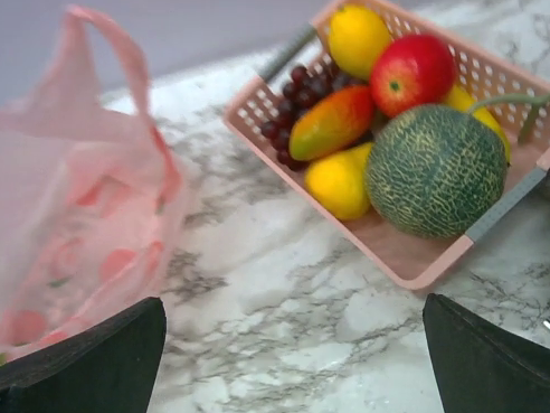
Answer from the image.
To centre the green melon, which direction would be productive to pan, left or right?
right

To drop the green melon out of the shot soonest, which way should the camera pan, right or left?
left

